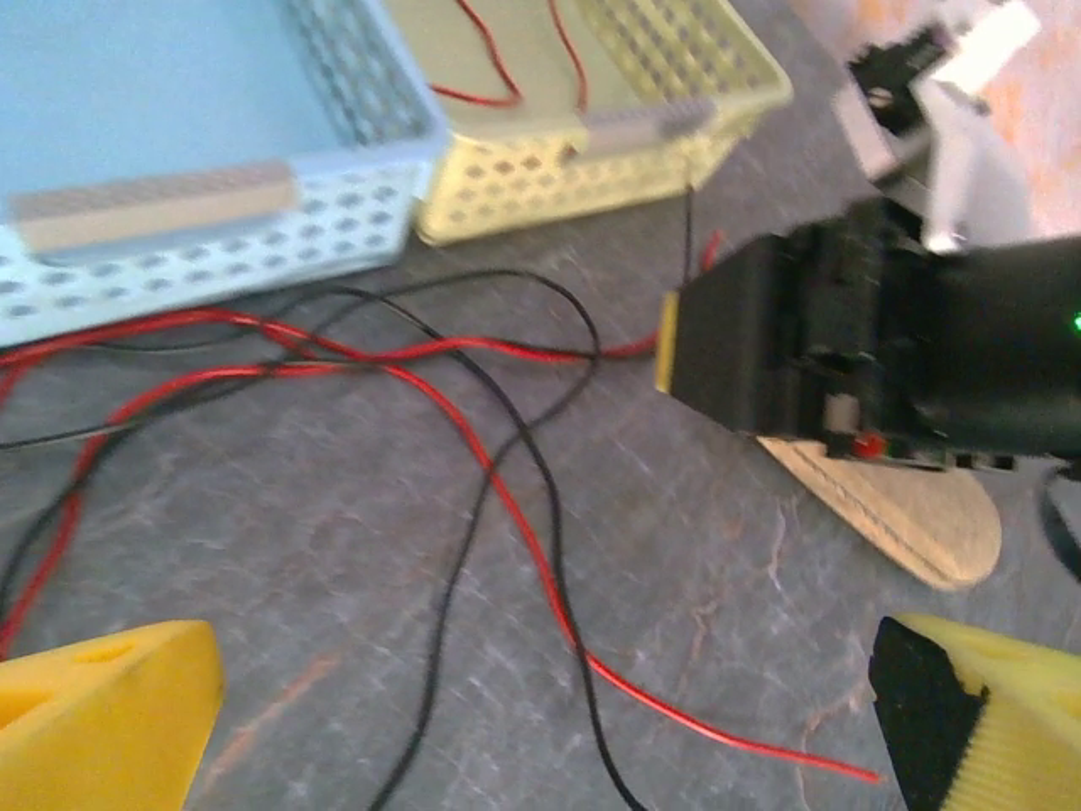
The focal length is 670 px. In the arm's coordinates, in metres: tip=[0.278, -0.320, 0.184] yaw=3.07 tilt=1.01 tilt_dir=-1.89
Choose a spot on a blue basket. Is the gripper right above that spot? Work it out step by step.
Blue basket: at (205, 151)
Going straight down, the gripper lands at: (376, 726)
Offset right in the image ≈ -0.109 m
Offset up in the image ≈ 0.242 m
Image right, in the arm's axes = (cos(yaw), sin(yaw)) = (cos(3.07), sin(3.07)) = (-0.997, 0.072)
Image up, in the arm's axes = (-sin(yaw), cos(yaw)) = (-0.072, -0.997)
Move = offset right × image right + offset up × image up = -0.109 × (-0.997, 0.072) + 0.242 × (-0.072, -0.997) = (0.091, -0.249) m
New position = tip + move = (0.278, -0.320) + (0.091, -0.249) = (0.369, -0.569) m
Length of the move = √(0.091² + (-0.249)²) = 0.265 m
Lined up (within 0.02 m)? 0.265 ≥ 0.02, so no
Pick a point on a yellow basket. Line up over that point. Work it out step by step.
Yellow basket: at (684, 83)
Going straight down, the gripper lands at: (376, 726)
Offset right in the image ≈ 0.139 m
Offset up in the image ≈ 0.353 m
Image right, in the arm's axes = (cos(yaw), sin(yaw)) = (cos(3.07), sin(3.07)) = (-0.997, 0.072)
Image up, in the arm's axes = (-sin(yaw), cos(yaw)) = (-0.072, -0.997)
Move = offset right × image right + offset up × image up = 0.139 × (-0.997, 0.072) + 0.353 × (-0.072, -0.997) = (-0.164, -0.342) m
New position = tip + move = (0.278, -0.320) + (-0.164, -0.342) = (0.114, -0.662) m
Length of the move = √((-0.164)² + (-0.342)²) = 0.379 m
Lined up to begin with (within 0.02 m)? 0.379 ≥ 0.02, so no
